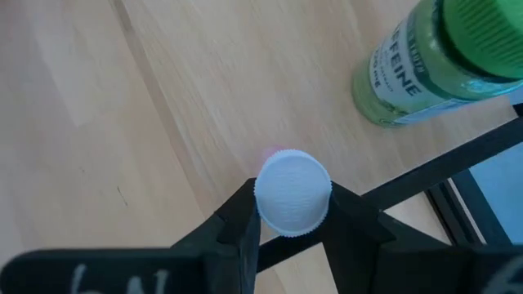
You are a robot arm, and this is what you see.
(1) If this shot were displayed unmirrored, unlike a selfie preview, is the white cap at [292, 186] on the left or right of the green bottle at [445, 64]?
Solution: Left.
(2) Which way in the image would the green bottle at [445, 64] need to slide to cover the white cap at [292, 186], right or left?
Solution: Left.
